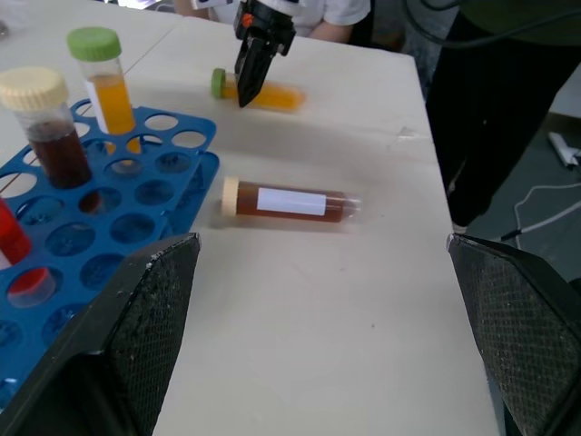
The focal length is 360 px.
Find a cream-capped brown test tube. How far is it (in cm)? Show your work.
Location: (242, 197)
Edge pixels: (223, 195), (354, 213)
Span in the image = sqrt((354 - 223)^2 + (213 - 195)^2) = 132 px
Actual span: about 11.5 cm
Distance from the camera = focal length * actual span / span in the image = 360 * 11.5 / 132 = 31.4 cm
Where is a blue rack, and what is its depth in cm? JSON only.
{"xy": [152, 191], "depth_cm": 26.8}
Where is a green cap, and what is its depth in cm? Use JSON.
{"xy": [92, 44], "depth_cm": 24.9}
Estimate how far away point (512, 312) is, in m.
0.071
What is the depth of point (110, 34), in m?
0.261
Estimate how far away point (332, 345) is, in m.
0.241
